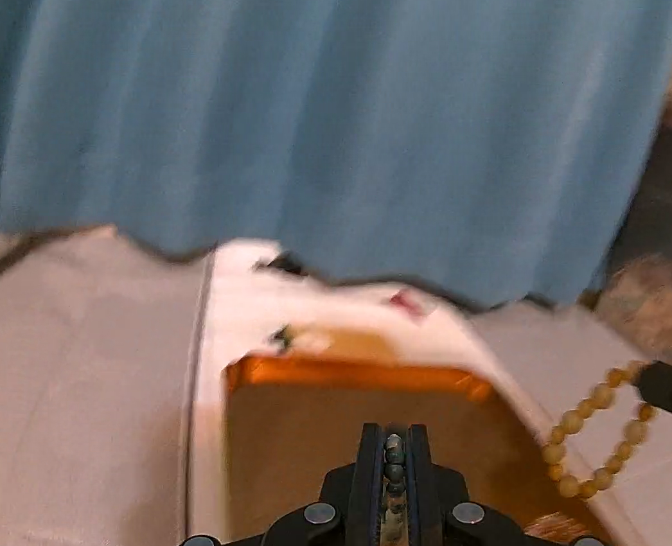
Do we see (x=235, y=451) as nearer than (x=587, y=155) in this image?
Yes

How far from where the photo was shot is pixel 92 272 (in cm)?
39.8

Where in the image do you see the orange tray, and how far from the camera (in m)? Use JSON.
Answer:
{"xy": [359, 370], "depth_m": 0.334}

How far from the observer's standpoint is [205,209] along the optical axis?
0.439m

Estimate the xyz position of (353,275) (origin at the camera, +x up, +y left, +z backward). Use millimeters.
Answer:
(-3, -21, -476)

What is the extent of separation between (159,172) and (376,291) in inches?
12.26

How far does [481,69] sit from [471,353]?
0.336 metres

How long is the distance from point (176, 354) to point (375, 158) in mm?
278

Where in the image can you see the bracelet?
(593,440)

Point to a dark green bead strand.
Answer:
(393, 469)

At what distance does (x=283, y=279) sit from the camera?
49.0cm

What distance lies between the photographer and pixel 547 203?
1.499 feet

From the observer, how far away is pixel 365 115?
399 millimetres

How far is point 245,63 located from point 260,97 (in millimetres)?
48

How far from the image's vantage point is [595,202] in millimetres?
509

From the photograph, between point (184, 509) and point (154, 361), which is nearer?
point (184, 509)

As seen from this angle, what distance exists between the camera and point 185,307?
1.248ft

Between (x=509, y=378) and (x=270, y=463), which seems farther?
(x=509, y=378)

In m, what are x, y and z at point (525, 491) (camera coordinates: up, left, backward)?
(-0.161, -0.139, -0.237)

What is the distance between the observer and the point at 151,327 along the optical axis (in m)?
0.334
